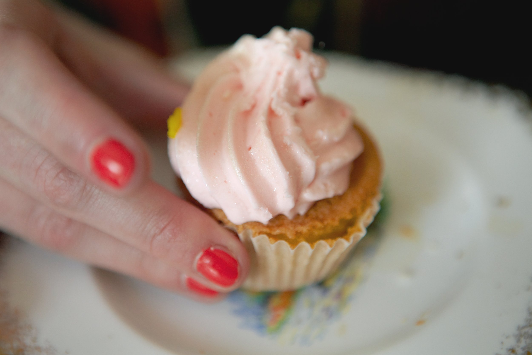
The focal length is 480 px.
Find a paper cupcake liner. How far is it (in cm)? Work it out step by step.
Location: (299, 258)
Edges: (243, 282), (378, 211)
Span in pixels = √((378 − 243)² + (282 − 211)²) = 153 px
Actual span ≈ 4.3 cm
Distance from the camera = focal length × actual span / span in pixels = 480 × 4.3 / 153 = 13.5 cm
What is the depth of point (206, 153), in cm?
12.3
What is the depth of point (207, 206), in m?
0.131
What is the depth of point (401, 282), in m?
0.145
